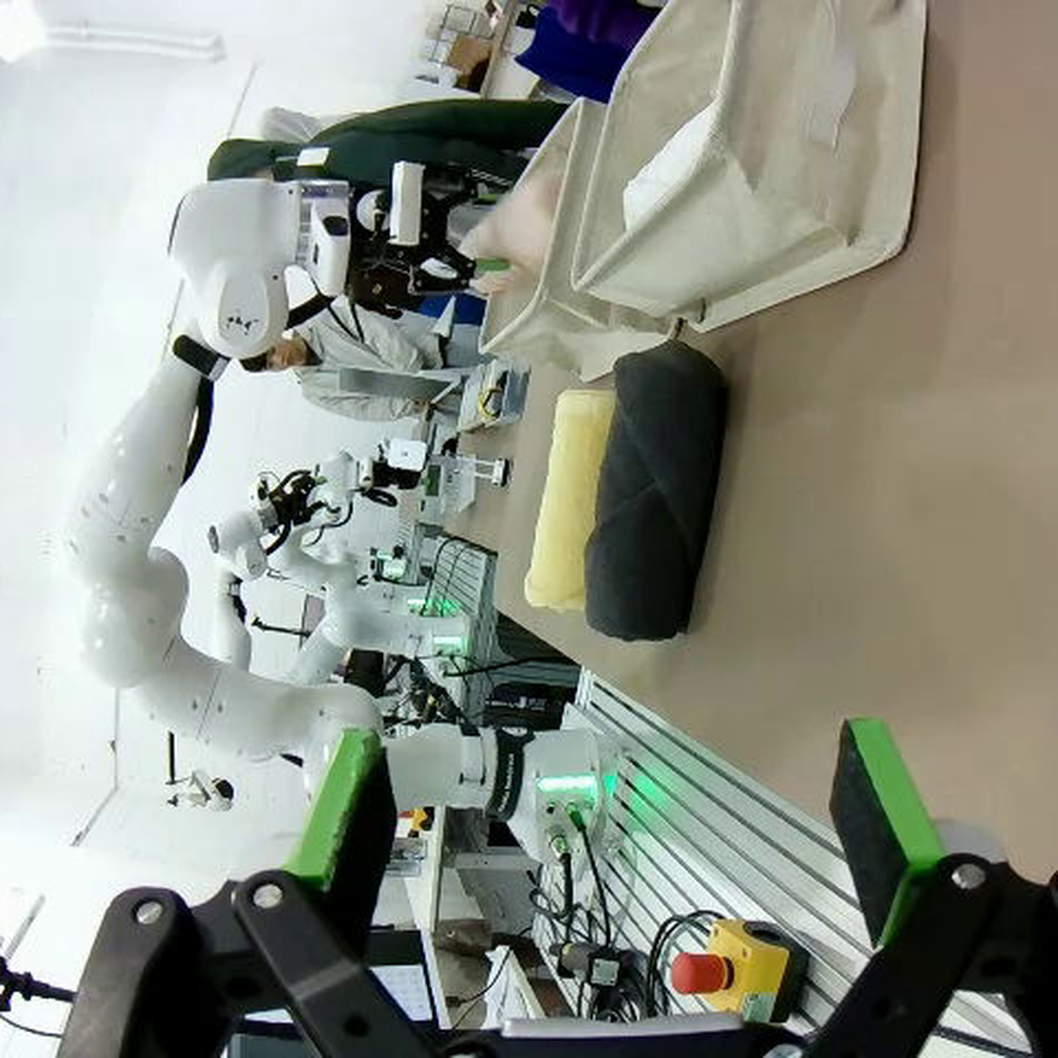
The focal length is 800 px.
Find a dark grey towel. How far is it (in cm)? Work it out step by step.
Location: (660, 463)
Edge pixels: (632, 637), (679, 341)
Apparent span = sqrt((679 - 632)^2 + (637 - 341)^2) = 300 px
True span ≈ 21.7 cm
Depth = focal length * true span / apparent span = 800 * 21.7 / 300 = 57.9 cm
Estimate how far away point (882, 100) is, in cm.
42.4
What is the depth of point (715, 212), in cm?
42.6
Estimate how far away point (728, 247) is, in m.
0.464
